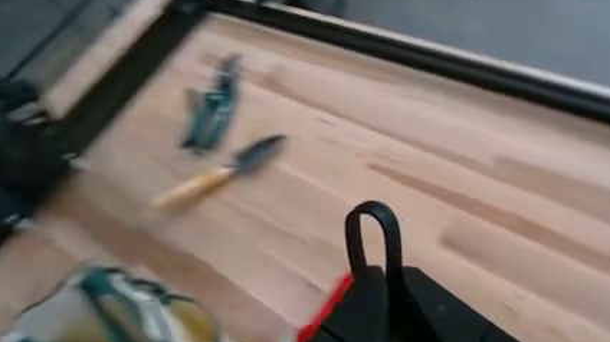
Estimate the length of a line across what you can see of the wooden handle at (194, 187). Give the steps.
Actual span ≈ 10.1 cm
Endpoints: (154, 208), (232, 169)
Span in the image = √((232 - 154)² + (208 - 169)²) = 87 px
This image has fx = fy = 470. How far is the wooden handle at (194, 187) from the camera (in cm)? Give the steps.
Distance = focal length · actual span / span in the image = 470 · 10.1 / 87 = 54.6 cm
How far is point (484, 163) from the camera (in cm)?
46.9
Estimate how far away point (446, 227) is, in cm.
44.8
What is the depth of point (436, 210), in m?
0.461
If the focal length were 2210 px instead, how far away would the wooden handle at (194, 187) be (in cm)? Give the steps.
Distance = focal length · actual span / span in the image = 2210 · 10.1 / 87 = 256.6 cm
